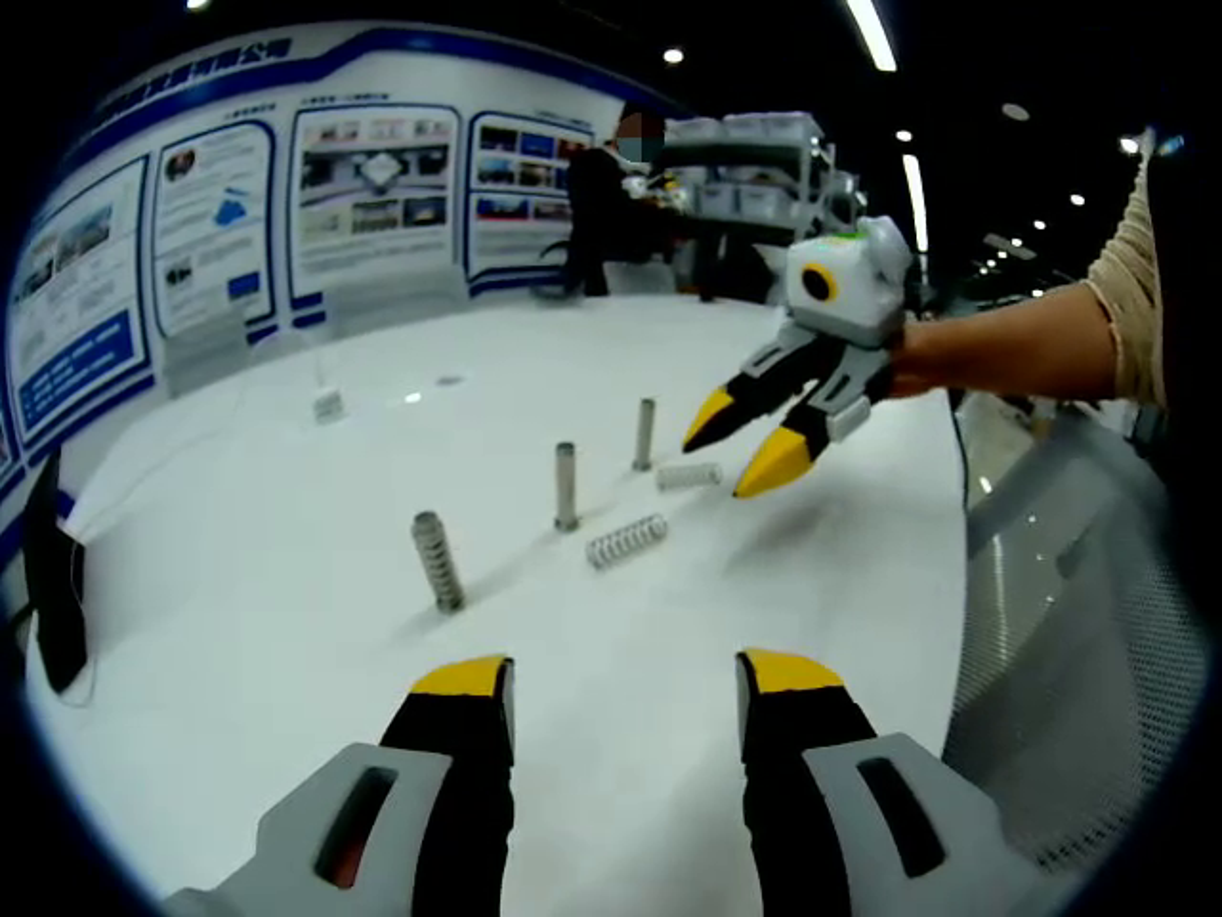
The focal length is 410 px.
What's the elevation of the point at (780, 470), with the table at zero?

Its height is 6.2 cm.

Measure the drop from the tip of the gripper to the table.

The drop is 5.8 cm.

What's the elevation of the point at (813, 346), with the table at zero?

Its height is 12.1 cm.

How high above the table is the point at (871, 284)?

Its height is 17.3 cm.

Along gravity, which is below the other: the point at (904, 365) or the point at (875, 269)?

It's the point at (904, 365).

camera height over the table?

It's 16.7 cm up.

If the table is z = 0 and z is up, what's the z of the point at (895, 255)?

It's 19.6 cm up.

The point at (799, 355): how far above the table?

Its height is 11.3 cm.

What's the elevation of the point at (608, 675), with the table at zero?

Its height is 0.0 cm.

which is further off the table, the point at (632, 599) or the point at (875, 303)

The point at (875, 303) is higher.

